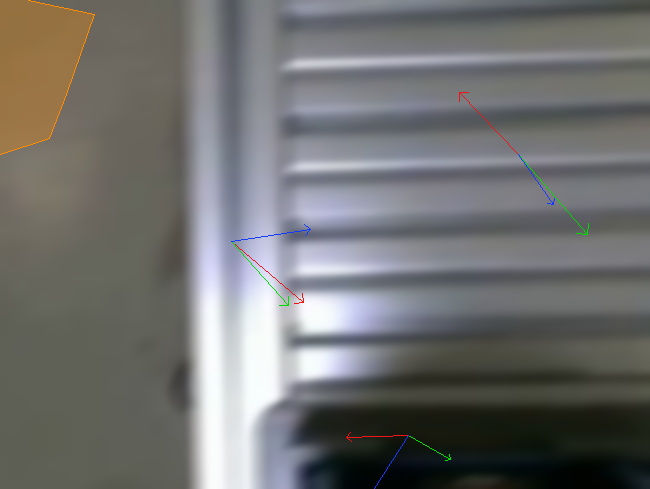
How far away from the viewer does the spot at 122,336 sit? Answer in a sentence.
The distance between the lens and the spot at 122,336 is 122.8 cm.

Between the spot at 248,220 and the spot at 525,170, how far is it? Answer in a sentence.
The spot at 248,220 lies at a distance from the spot at 525,170 of about 10.7 cm.

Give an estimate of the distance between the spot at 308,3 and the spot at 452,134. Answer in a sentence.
Measured in 3D, the distance from the spot at 308,3 to the spot at 452,134 is 7.5 cm.

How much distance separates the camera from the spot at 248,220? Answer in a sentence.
Measured from the camera, the spot at 248,220 is 38.0 cm away.

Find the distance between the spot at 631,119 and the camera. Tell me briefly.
The depth of the spot at 631,119 is 37.4 cm.

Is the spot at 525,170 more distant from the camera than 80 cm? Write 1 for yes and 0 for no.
0

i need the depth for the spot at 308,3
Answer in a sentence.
The z-distance from the camera to the spot at 308,3 is 38.4 cm.

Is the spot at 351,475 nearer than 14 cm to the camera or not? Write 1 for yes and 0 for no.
0

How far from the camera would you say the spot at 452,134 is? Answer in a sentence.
The picture puts the spot at 452,134 at a depth of 37.8 cm.

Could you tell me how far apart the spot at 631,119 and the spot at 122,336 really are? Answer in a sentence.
The actual distance between the spot at 631,119 and the spot at 122,336 is close to 94.3 cm.

